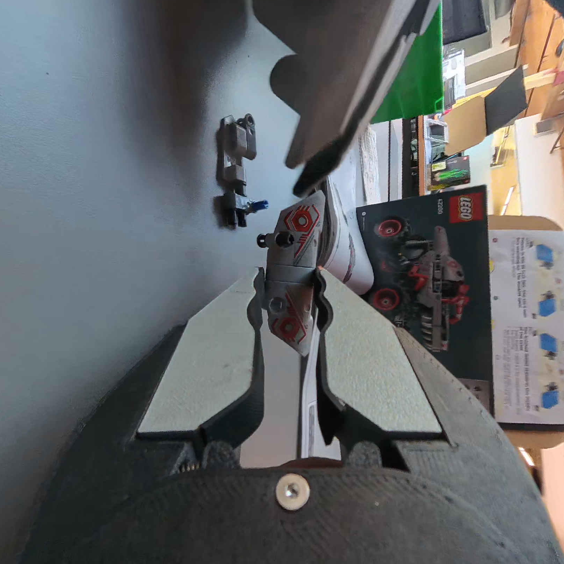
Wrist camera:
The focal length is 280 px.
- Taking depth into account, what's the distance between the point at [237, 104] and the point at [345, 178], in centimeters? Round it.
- 19 centimetres
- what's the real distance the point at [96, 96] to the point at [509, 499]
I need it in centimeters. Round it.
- 16 centimetres
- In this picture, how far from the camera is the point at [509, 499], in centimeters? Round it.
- 5 centimetres
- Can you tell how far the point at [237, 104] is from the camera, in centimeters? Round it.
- 17 centimetres
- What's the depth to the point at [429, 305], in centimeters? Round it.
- 30 centimetres
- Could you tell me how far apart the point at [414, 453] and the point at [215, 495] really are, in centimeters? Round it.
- 4 centimetres
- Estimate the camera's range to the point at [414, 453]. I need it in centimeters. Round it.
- 6 centimetres
